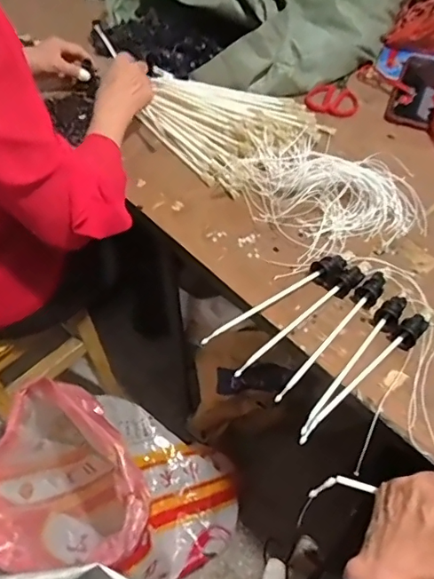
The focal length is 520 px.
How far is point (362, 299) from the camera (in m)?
0.605
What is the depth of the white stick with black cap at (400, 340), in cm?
58.4
